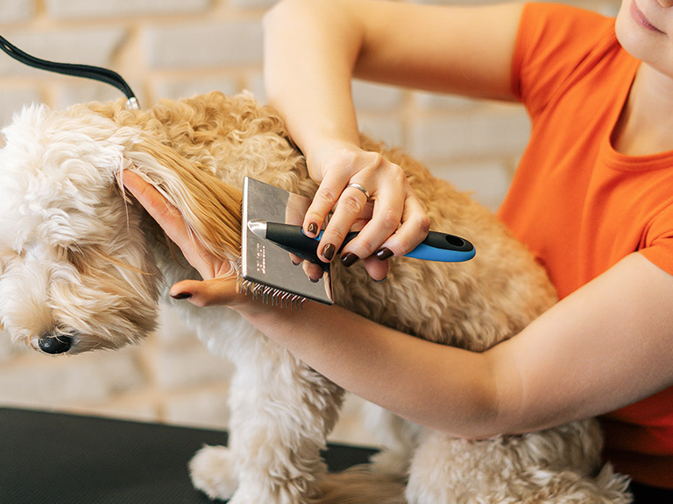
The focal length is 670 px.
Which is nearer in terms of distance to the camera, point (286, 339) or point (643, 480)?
point (286, 339)

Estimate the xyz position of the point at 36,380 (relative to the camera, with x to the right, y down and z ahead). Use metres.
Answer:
(-0.62, 0.26, 1.34)

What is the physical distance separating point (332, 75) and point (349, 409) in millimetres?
984

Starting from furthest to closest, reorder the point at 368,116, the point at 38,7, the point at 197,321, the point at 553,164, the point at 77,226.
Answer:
the point at 368,116, the point at 38,7, the point at 553,164, the point at 197,321, the point at 77,226

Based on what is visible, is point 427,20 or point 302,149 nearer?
point 302,149

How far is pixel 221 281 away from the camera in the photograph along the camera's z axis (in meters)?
0.55

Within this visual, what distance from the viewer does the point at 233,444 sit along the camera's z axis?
79cm

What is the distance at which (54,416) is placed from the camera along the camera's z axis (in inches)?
43.9

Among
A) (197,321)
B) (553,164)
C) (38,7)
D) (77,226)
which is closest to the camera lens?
(77,226)

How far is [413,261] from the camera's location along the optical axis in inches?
26.8

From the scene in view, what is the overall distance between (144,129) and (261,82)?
2.30 feet

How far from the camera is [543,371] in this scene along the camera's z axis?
2.20 ft

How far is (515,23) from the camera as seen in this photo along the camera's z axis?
0.88m

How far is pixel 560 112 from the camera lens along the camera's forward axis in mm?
853

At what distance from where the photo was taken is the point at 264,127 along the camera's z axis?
0.67 metres

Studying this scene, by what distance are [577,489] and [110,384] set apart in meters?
0.99

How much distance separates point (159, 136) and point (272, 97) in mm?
195

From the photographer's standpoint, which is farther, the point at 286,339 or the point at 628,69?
the point at 628,69

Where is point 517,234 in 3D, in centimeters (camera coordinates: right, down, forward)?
(24, -2, 90)

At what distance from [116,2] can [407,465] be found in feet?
3.02

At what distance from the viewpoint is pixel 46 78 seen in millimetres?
1193

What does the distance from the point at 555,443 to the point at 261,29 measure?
89 cm

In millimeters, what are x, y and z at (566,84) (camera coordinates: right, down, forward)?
(291, -213, 858)
